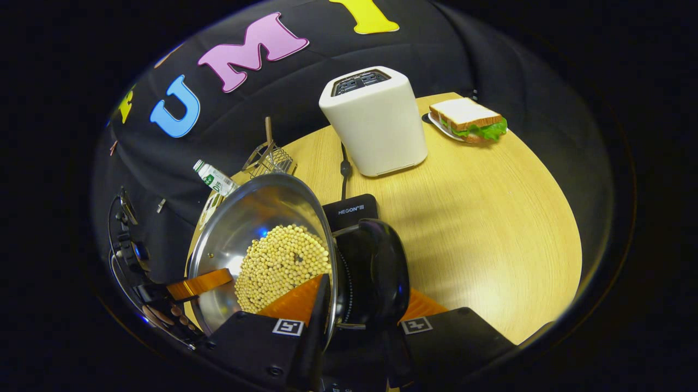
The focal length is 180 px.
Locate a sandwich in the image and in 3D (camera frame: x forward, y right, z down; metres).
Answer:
[469,122], at (0.205, 0.192, -0.142)

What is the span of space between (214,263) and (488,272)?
0.399 m

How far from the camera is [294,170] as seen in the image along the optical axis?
435 millimetres

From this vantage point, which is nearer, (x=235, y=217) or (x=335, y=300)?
(x=335, y=300)

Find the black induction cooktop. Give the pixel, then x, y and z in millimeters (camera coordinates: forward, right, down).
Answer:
(351,209), at (213, 3, 13)

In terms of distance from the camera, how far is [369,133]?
0.679 ft

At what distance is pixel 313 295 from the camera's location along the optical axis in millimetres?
99

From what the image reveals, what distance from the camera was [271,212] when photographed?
9.38 inches

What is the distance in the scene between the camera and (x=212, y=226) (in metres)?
0.228

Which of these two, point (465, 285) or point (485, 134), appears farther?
point (485, 134)

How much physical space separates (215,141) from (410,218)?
85.6 cm

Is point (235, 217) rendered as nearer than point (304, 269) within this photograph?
No

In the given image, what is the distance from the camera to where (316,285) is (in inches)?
4.48

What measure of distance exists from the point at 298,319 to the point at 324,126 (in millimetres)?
703

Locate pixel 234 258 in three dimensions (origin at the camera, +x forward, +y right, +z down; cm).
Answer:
(23.7, -19.8, 11.4)

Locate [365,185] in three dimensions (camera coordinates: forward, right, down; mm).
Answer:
(291, 26, -28)

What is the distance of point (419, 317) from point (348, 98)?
225 millimetres

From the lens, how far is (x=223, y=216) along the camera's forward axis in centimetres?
23.6

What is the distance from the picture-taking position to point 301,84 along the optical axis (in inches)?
18.39

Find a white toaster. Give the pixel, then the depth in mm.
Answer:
(376, 122), 192 mm
